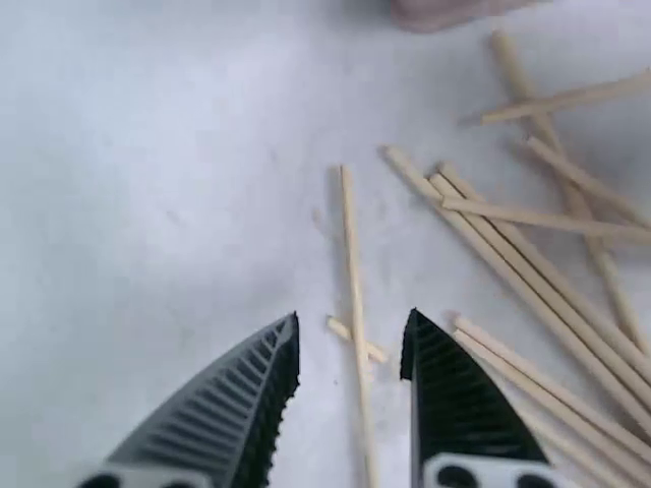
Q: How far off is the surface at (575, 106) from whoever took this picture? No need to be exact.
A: 7 in
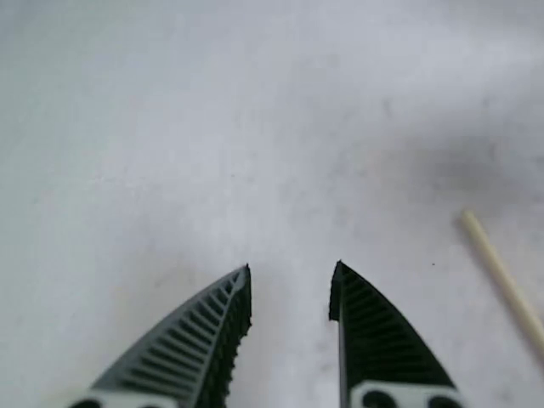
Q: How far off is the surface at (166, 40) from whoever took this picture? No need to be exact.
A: 12 in
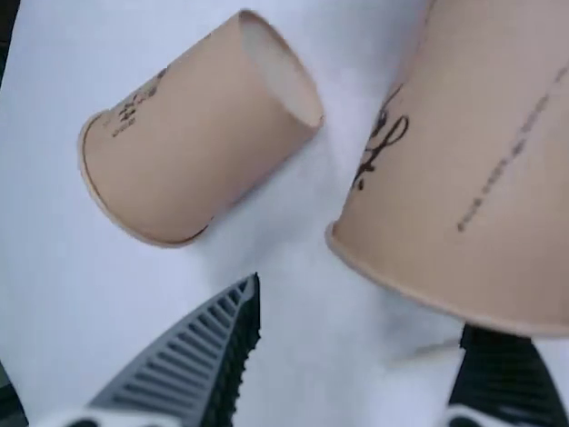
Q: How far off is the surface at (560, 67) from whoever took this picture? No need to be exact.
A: 3 in
